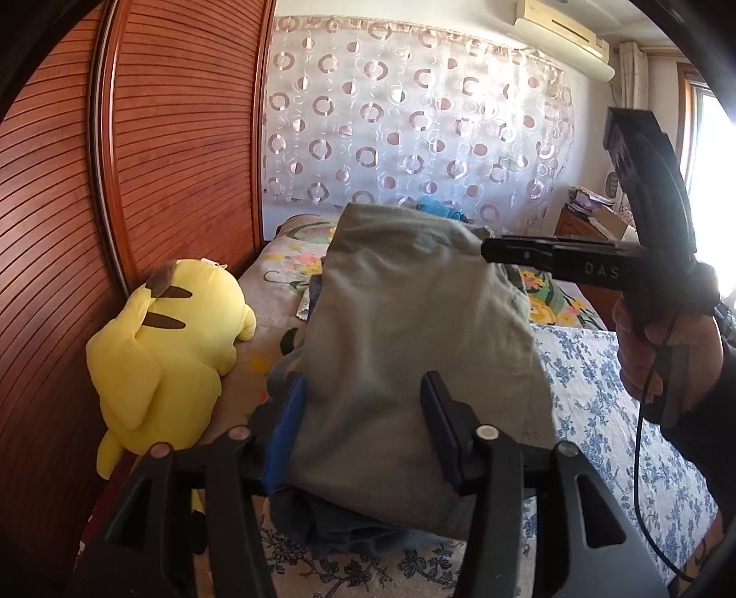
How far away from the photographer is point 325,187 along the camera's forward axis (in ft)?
6.132

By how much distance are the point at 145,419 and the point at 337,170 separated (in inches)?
73.68

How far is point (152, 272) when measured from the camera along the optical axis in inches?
19.27

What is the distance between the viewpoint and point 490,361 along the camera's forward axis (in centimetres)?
12.8

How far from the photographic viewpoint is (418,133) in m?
1.618

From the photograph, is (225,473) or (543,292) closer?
(225,473)

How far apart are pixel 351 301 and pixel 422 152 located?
6.235 ft

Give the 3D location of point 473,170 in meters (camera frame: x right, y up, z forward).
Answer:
(0.765, 0.957, 1.737)

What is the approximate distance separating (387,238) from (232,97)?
0.856 meters

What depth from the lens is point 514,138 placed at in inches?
60.18

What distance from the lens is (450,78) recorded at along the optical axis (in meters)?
1.359

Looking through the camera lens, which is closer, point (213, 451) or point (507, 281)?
point (213, 451)

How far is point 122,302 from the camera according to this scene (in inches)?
16.17

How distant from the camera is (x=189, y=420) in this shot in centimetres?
34.6

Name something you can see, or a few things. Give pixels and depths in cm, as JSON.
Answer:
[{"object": "pants", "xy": [405, 331], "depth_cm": 14.3}]

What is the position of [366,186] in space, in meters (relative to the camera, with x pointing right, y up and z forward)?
(0.009, 0.830, 1.855)

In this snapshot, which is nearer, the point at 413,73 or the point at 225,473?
the point at 225,473

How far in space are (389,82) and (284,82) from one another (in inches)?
27.71
